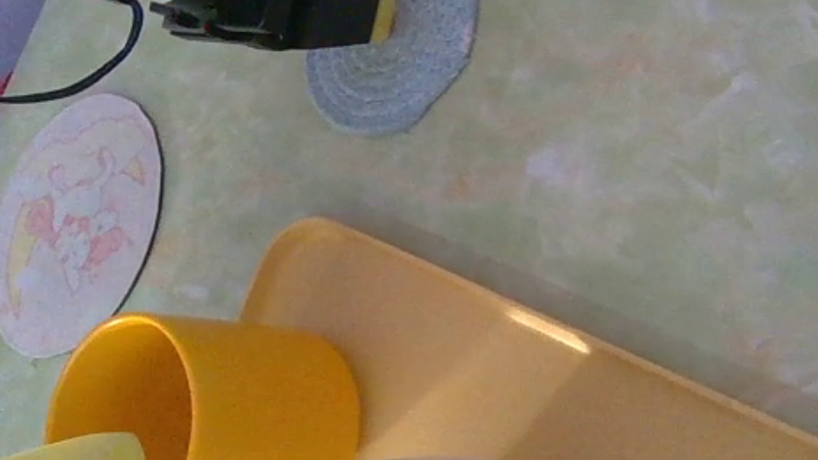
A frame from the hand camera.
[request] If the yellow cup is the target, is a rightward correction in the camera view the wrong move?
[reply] yes
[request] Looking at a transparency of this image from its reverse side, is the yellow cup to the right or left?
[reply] right
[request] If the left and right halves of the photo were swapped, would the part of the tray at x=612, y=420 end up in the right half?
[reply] no
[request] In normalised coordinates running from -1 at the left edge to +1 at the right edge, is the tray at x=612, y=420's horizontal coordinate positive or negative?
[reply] positive
